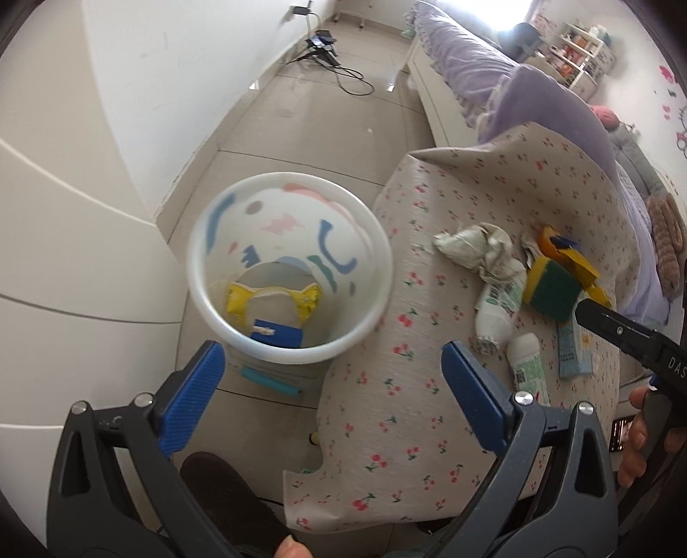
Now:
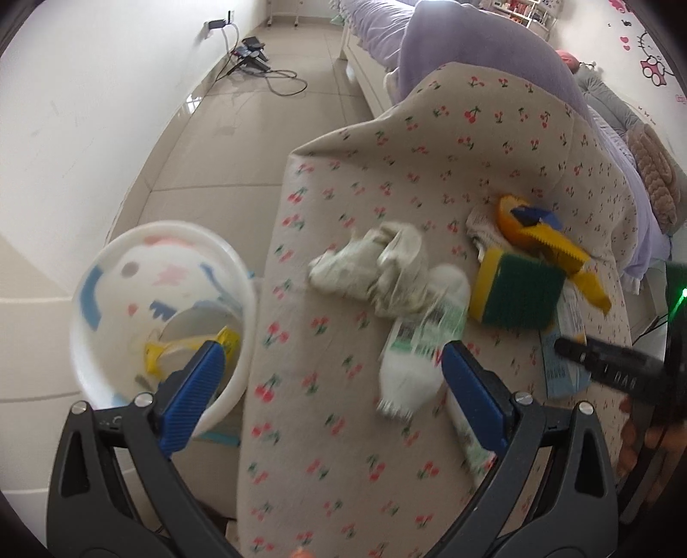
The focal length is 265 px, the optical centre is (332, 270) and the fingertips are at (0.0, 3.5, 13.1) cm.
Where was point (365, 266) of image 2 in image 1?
[475, 246]
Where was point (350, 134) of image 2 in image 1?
[458, 154]
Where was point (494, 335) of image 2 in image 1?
[532, 317]
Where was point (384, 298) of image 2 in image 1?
[487, 268]
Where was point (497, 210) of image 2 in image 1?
[541, 235]
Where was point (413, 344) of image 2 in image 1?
[498, 302]
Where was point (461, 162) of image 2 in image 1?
[524, 194]
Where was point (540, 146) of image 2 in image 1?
[579, 196]
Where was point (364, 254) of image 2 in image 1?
[475, 238]
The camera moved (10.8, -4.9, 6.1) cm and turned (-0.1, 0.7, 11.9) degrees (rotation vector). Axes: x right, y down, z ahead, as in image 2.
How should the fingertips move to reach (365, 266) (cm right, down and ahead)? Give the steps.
Same point in image 1: (475, 246)
Lens distortion: too large to triangulate
Depth by eye ~ 16.9 cm
Right of the camera = (x - centre x) * depth / focal length = (365 - 332) * 16.9 / 265 = 2.1 cm
Down from the camera = (y - centre y) * depth / focal length = (266 - 270) * 16.9 / 265 = -0.3 cm
Offset = (right, down, depth) - fingertips = (2.1, -0.3, 16.9) - (0.0, 3.5, 13.1) = (2.1, -3.8, 3.8) cm
Is that point where the fingertips would close? no
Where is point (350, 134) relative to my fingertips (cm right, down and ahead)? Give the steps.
Same point in image 1: (458, 154)
Lens distortion: too large to triangulate
Depth by eye ~ 23.1 cm
Right of the camera ~ 1.7 cm
Down from the camera ~ -13.0 cm
Offset = (right, down, depth) - fingertips = (1.7, -13.0, 23.1) - (0.0, 3.5, 13.1) = (1.7, -16.5, 10.0) cm
Is that point where the fingertips would close? no
